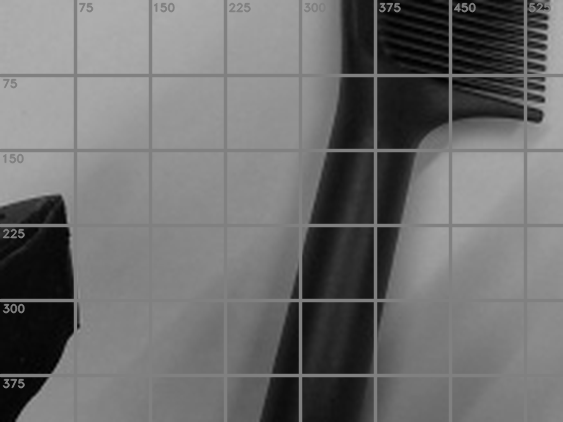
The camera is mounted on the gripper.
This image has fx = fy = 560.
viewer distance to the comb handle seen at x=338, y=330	4.2 inches
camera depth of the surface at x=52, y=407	4.7 inches
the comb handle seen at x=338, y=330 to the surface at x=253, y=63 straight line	2.6 inches
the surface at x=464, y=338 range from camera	4.5 inches
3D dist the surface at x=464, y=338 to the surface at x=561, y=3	3.2 inches
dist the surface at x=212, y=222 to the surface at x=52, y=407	2.0 inches
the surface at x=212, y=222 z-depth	4.9 inches
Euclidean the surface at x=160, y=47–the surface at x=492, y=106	3.1 inches
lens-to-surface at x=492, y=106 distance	4.8 inches
